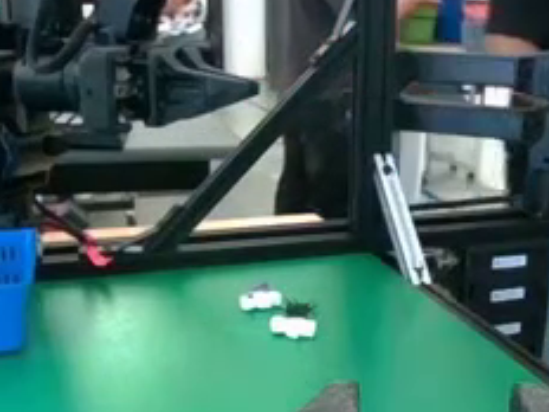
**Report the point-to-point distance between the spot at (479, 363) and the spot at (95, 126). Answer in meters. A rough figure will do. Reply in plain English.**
I get 0.33 metres.

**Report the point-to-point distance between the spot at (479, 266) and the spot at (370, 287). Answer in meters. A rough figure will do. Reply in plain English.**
I get 0.21 metres.

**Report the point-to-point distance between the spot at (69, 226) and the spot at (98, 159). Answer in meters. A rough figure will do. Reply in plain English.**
I get 0.31 metres.

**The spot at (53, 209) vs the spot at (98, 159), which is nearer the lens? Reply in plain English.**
The spot at (53, 209), I think.

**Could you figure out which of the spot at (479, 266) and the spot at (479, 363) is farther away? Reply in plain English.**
Farther: the spot at (479, 266)

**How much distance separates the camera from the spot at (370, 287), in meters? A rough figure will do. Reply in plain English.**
Depth: 0.71 metres.

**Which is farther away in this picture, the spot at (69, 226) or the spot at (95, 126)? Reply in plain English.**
The more distant is the spot at (69, 226).

